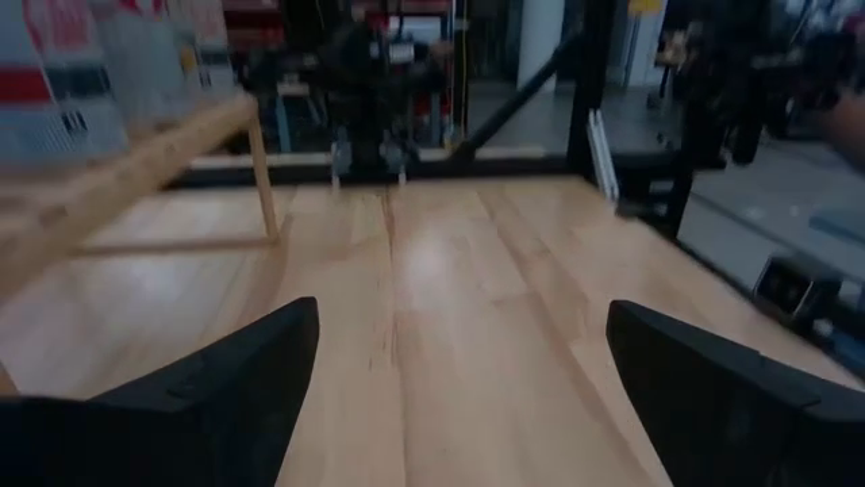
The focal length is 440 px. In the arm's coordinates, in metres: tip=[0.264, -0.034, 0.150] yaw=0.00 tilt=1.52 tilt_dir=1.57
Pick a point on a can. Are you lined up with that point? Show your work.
Can: pixel (61, 122)
Going straight down, the gripper lands: below the picture
Gap right in the picture: about -0.186 m
Gap up in the picture: about 0.117 m
Picture right, in the arm's axes = (cos(yaw), sin(yaw)) = (cos(0.00), sin(0.00)) = (1.000, 0.000)
Picture up, in the arm's axes = (-sin(yaw), cos(yaw)) = (0.000, 1.000)
Move = gap right * picture right + gap up * picture up = -0.186 * (1.000, 0.000) + 0.117 * (0.000, 1.000) = (-0.186, 0.117) m
Goal = tip + move = (0.264, -0.034) + (-0.186, 0.117) = (0.078, 0.083) m
Distance to move = sqrt((-0.186)^2 + 0.117^2) = 0.220 m
Lined up (within 0.02 m)? 0.220 >= 0.02, so no
